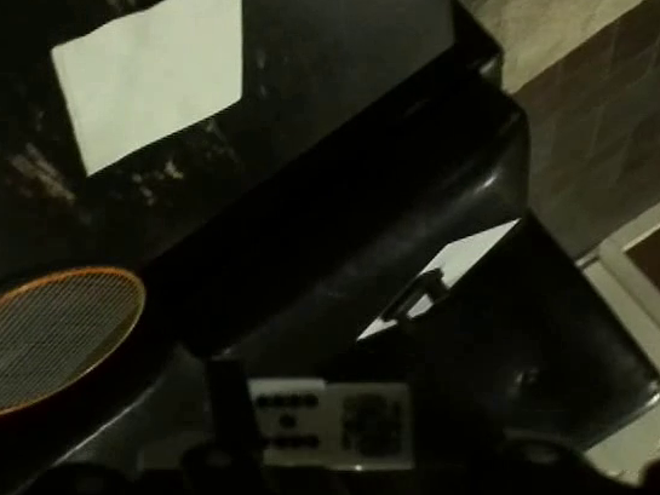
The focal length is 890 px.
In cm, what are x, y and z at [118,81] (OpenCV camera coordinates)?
(-17.1, -13.5, 71.1)

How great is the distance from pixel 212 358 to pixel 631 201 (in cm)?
258.9

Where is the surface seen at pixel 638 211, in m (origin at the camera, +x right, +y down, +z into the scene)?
(1.161, -0.130, 3.721)

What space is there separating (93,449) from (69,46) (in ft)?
2.764

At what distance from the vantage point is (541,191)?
9.405 feet

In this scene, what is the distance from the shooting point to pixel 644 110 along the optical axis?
9.298 ft

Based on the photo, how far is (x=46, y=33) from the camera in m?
0.625

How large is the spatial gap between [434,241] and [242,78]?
692 mm

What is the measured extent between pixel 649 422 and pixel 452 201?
8.149ft

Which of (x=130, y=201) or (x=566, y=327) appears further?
(x=566, y=327)

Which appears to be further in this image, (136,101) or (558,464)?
(136,101)

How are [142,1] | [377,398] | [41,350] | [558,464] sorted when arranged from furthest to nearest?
[41,350]
[142,1]
[377,398]
[558,464]

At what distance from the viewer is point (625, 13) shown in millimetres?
2235

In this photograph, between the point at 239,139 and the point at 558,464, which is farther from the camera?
the point at 239,139

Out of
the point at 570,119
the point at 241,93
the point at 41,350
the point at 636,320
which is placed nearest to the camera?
the point at 241,93

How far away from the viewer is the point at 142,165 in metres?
0.816

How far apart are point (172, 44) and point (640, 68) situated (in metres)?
2.072

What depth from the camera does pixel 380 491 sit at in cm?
176.0

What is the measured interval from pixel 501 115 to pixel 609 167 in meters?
1.855

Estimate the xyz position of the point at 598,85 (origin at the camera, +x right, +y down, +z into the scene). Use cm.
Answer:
(67.0, -41.0, 248.1)

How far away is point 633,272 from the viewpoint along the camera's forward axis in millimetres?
3745

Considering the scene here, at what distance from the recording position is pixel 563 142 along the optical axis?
2660mm

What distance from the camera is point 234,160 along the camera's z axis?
90.5 cm
